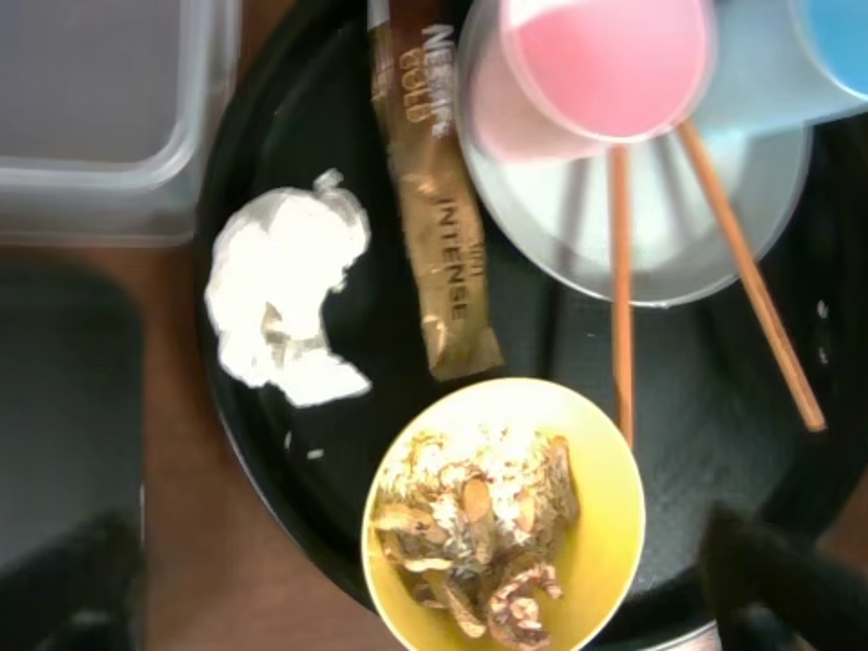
Q: Moving sideways at a steady speed, the yellow bowl at 595,561 would exit the picture slowest by heading which way, right or left?
A: left
Q: Is it false that the yellow bowl at 595,561 sits left of the photo's centre?
A: yes
Q: If a spotlight crossed the photo starting at the left edge, would it light the pink cup at 592,69 after or before lighting the centre?
A: after
